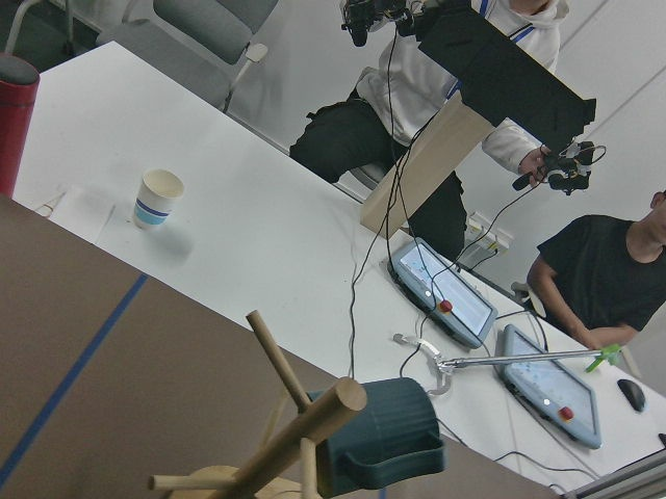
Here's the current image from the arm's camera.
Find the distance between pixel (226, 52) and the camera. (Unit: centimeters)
205.1 centimeters
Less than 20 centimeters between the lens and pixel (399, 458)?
no
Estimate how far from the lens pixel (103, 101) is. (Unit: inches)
39.6 inches
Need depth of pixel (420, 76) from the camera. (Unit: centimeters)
148.7 centimeters
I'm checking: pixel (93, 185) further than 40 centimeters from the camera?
yes
